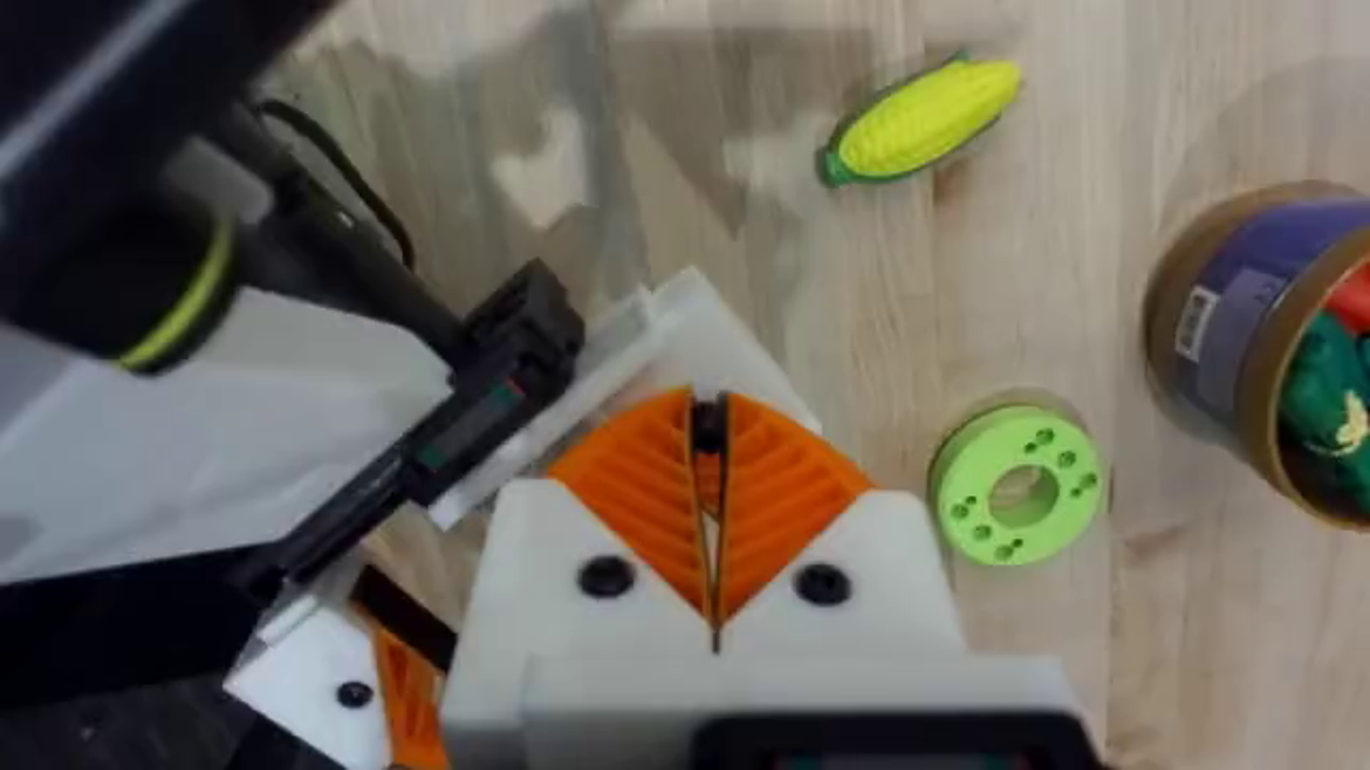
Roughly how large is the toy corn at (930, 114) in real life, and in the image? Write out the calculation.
Physical size ≈ 9.2 cm
Opposite edges: (819, 170), (1018, 71)
Apparent size = √((1018 − 819)² + (170 − 71)²) = 222 px
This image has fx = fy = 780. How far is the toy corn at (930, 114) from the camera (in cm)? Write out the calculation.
Depth = focal length × physical size ÷ apparent size = 780 × 9.2 ÷ 222 = 32.3 cm
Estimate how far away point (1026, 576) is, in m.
0.449
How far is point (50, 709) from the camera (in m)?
1.418
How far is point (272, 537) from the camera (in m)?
0.176
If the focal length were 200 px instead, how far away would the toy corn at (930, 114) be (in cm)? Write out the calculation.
Depth = focal length × physical size ÷ apparent size = 200 × 9.2 ÷ 222 = 8.3 cm
